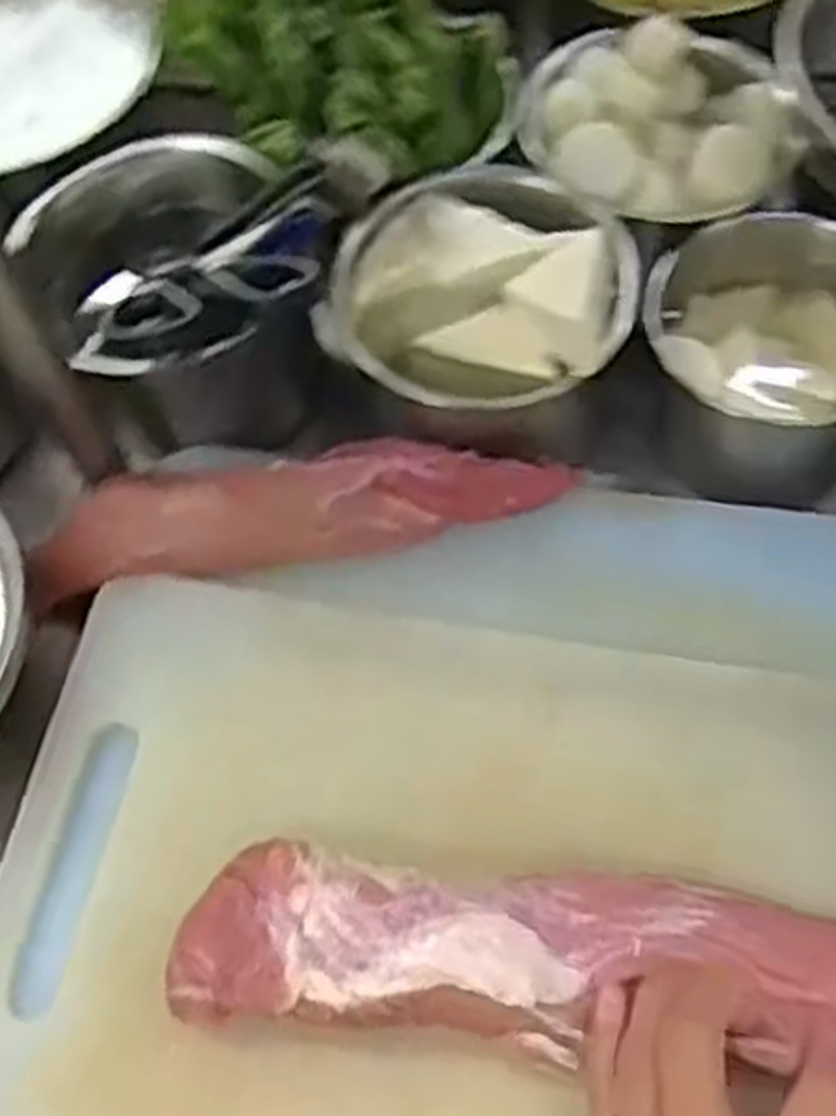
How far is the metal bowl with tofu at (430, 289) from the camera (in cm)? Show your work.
Endpoints: (327, 291), (641, 291)
Real size ~ 14.5 cm
Apparent size = 641 - 327 = 314 px
Focal length ~ 1200 px
Depth = focal length * real size / apparent size = 1200 * 14.5 / 314 = 55.4 cm
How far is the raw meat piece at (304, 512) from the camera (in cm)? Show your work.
Endpoints: (28, 568), (577, 473)
Real size ~ 25.1 cm
Apparent size = sqrt((577 - 28)**2 + (568 - 473)**2) = 557 px
Depth = focal length * real size / apparent size = 1200 * 25.1 / 557 = 54.1 cm
